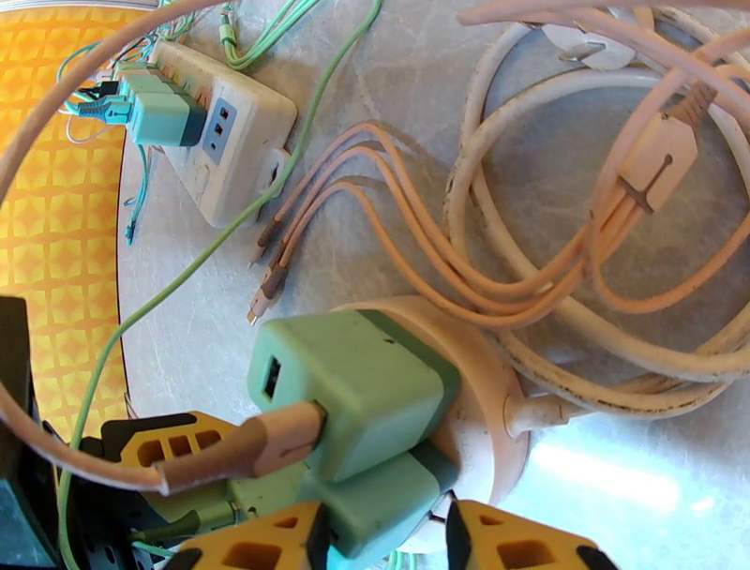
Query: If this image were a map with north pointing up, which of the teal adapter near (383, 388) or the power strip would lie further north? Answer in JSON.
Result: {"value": "the power strip"}
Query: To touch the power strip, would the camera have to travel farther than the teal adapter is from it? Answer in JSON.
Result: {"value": "yes"}
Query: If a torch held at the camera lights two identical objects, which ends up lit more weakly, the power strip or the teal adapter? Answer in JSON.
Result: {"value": "the power strip"}
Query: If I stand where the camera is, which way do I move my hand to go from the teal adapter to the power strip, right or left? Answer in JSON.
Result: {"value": "left"}
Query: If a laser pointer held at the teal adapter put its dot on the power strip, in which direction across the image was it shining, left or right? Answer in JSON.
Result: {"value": "left"}
